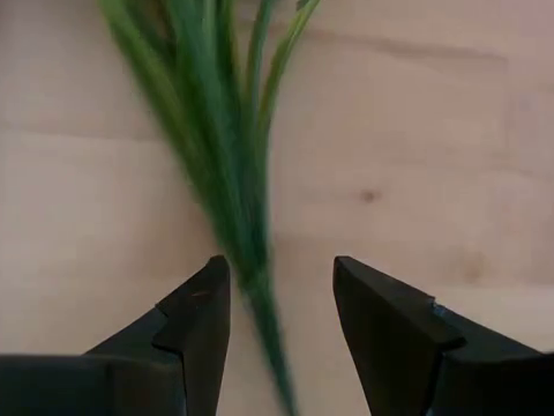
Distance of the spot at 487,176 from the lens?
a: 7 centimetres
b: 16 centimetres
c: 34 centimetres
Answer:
b
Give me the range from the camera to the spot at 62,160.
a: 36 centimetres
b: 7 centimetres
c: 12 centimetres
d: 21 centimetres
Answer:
c
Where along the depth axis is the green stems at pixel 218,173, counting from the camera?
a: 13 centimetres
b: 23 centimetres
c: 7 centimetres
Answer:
a
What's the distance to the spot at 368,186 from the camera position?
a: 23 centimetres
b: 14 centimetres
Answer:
b
